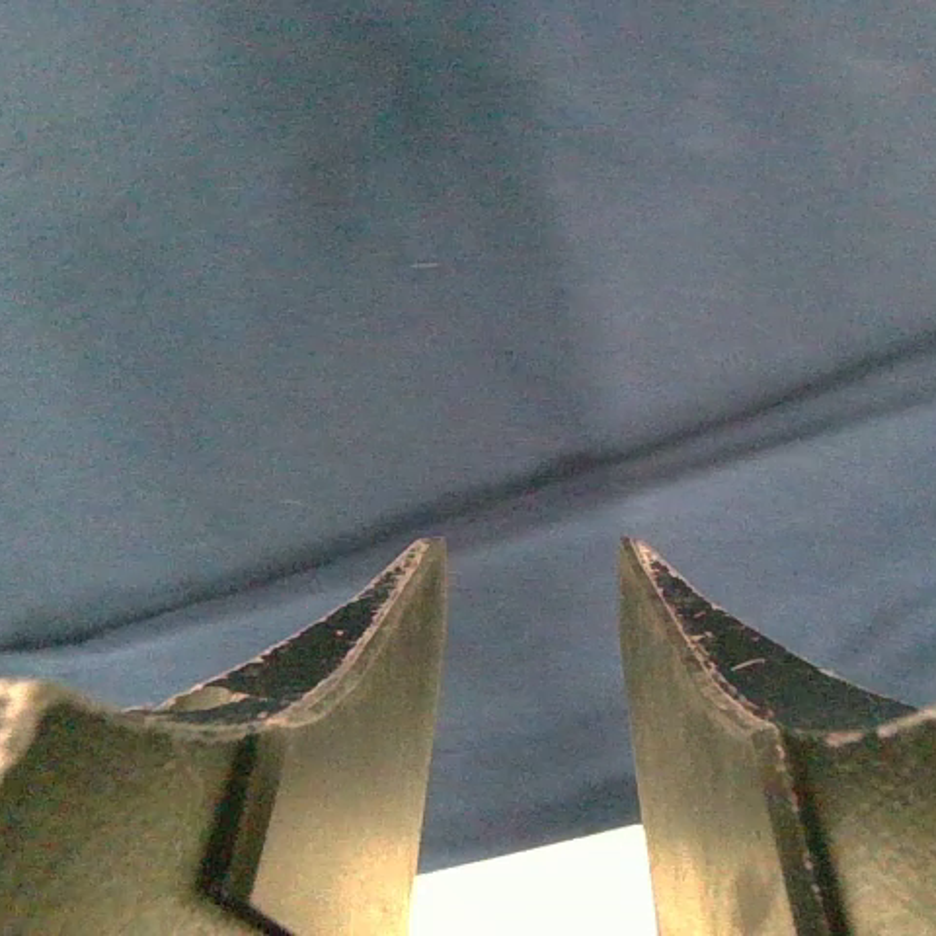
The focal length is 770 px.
**Is the navy cloth located at <527, 254> less than 2 in from where the fingers end? Format: JSON**
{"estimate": false}

